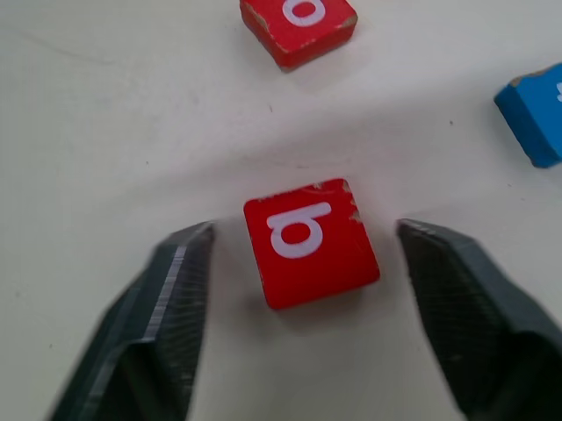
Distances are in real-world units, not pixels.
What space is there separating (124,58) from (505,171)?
0.14 m

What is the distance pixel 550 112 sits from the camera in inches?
4.16

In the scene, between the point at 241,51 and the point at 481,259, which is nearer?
the point at 481,259

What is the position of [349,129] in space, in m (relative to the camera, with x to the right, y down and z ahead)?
(0.025, -0.028, 0.119)

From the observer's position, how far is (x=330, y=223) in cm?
9.7

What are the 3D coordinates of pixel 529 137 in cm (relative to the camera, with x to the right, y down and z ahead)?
(8.1, -2.3, 11.0)

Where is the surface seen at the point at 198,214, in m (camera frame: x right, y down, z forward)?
(-0.025, 0.001, 0.113)

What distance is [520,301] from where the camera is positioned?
62 mm

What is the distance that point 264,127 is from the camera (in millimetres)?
120

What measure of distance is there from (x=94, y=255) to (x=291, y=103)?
0.272 ft

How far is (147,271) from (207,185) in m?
0.05

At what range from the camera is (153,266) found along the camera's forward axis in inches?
2.83

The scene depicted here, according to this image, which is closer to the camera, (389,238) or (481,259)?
(481,259)

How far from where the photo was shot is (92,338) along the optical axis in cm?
6.1

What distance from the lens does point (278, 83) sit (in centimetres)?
12.3

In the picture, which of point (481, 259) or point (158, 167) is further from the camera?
point (158, 167)

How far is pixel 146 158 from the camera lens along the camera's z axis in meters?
0.12

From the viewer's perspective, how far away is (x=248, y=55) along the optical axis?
12.6cm

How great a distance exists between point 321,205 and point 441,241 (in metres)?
0.03

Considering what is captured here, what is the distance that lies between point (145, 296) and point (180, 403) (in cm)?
2.2

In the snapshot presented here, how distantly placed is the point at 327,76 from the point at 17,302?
0.13m
